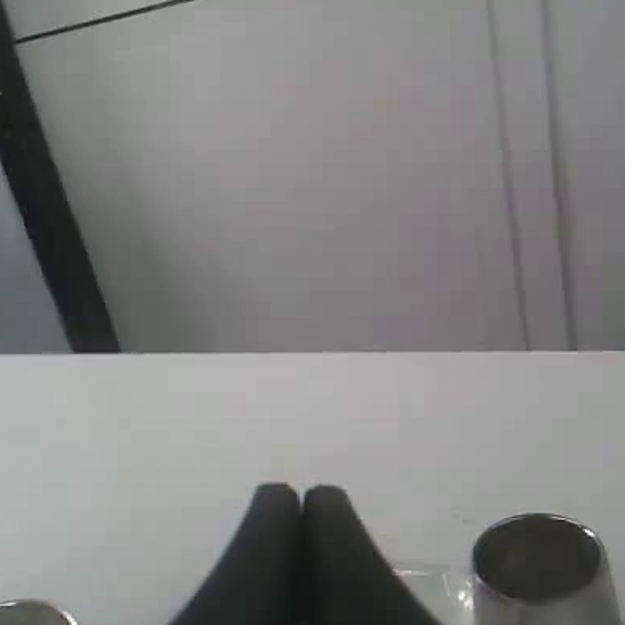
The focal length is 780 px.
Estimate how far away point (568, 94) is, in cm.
92.3
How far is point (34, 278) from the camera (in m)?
1.381
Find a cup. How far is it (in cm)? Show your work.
Location: (544, 603)
Edges: (474, 613), (617, 601)
Span in pixels = sqrt((617 - 474)**2 + (613 - 601)**2) = 144 px
True span ~ 7.4 cm
Distance from the camera = focal length * true span / span in pixels = 780 * 7.4 / 144 = 40.1 cm
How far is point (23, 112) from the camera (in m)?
1.239
